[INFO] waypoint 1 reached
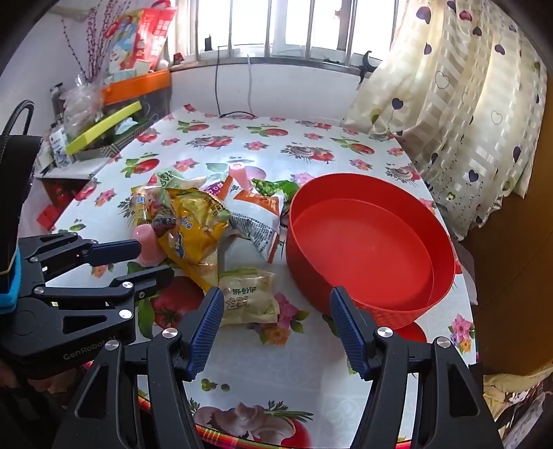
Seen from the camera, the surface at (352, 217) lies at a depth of 29.9 cm.
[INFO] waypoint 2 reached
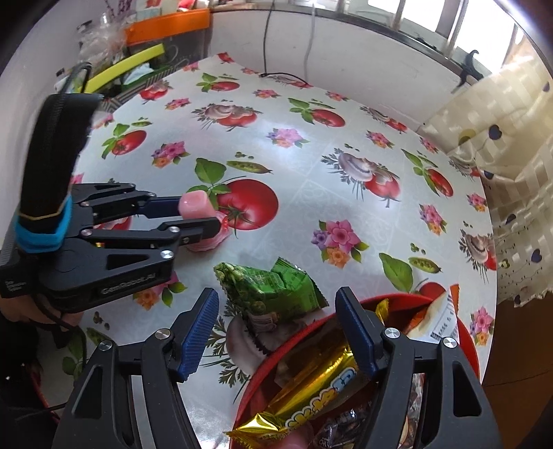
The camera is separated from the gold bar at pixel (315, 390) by 9.4 cm.
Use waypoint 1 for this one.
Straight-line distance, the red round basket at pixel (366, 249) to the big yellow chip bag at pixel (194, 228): 20.9 cm.
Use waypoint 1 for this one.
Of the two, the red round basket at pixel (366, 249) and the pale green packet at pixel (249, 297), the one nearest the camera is the pale green packet.
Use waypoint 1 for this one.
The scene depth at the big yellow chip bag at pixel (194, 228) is 18.9 cm.
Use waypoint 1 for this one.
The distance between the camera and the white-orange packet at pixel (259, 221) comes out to 22.4 cm.
